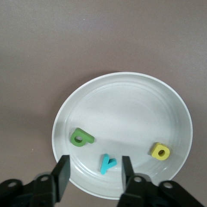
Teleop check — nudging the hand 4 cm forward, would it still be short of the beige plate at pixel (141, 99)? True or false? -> true
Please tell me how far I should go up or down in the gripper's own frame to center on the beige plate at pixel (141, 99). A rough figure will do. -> up: 6 cm
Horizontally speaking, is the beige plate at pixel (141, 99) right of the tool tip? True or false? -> true
